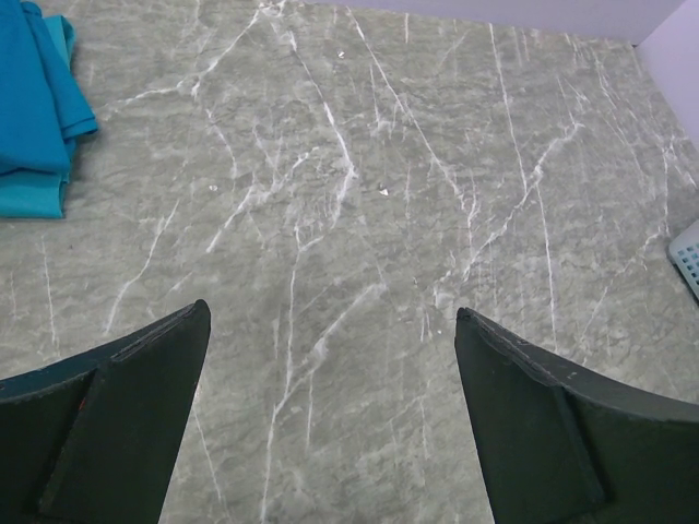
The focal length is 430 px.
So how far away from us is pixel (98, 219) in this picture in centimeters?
35.7
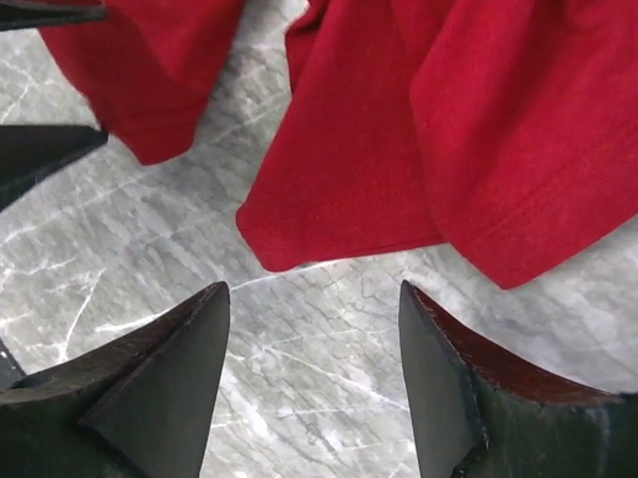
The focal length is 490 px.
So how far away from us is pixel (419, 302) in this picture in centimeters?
12.2
